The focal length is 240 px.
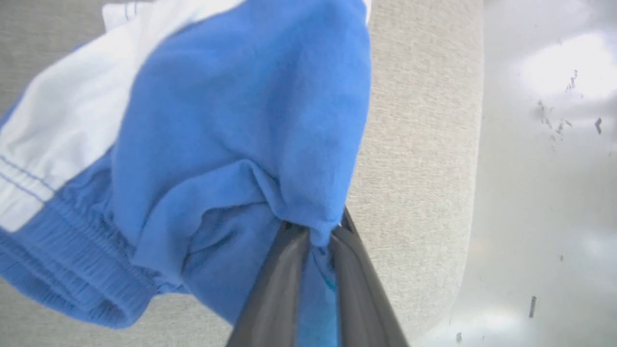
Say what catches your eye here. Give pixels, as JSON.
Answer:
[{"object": "garment", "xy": [217, 121]}]

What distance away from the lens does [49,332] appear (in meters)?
0.127
